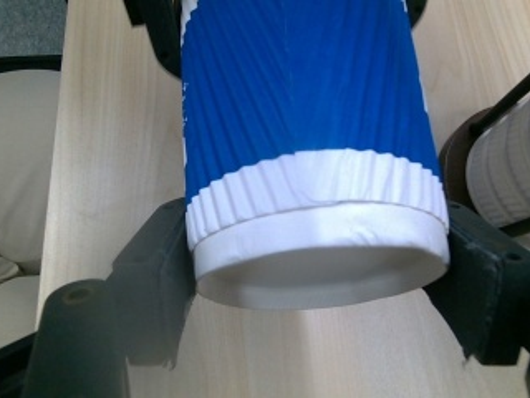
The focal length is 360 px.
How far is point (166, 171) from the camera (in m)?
0.211
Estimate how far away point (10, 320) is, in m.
0.273
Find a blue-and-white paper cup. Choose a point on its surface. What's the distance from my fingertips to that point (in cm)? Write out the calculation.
Where the fingertips would meet: at (302, 219), depth ≈ 11.2 cm
Blue-and-white paper cup: at (317, 211), depth ≈ 6.1 cm
Ahead = object depth − fingertip depth = 6.1 − 11.2 = -5.1 cm
Right of the fingertips ≈ -0.2 cm
Down from the fingertips ≈ -0.4 cm
Straight-line distance = √(ahead² + right² + down²) = √((-5.1)² + (-0.2)² + (-0.4)²) = 5.1 cm
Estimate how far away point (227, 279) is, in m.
0.075
